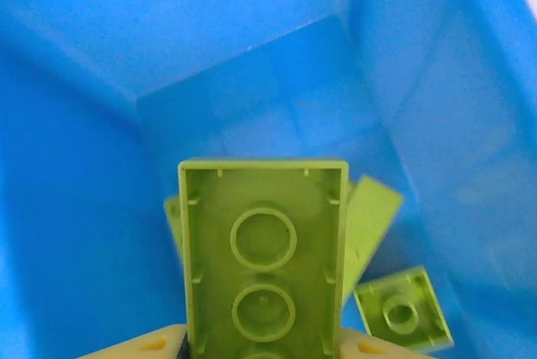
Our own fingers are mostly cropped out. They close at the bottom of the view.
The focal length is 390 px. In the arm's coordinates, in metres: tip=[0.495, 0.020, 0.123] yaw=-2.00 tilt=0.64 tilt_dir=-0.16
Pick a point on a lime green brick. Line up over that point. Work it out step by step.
Lime green brick: at (264, 301)
Spot straight below the gripper: (262, 345)
Gap right in the picture: about 0.002 m
Gap up in the picture: about 0.012 m
Picture right, in the arm's axes = (cos(yaw), sin(yaw)) = (cos(-2.00), sin(-2.00)) = (-0.416, -0.909)
Picture up, in the arm's axes = (-sin(yaw), cos(yaw)) = (0.909, -0.416)
Move = gap right * picture right + gap up * picture up = 0.002 * (-0.416, -0.909) + 0.012 * (0.909, -0.416) = (0.010, -0.007) m
Goal = tip + move = (0.495, 0.020) + (0.010, -0.007) = (0.505, 0.013) m
Length of the move = sqrt(0.010^2 + (-0.007)^2) = 0.012 m
Lined up already (within 0.02 m)? 0.012 < 0.02, so yes
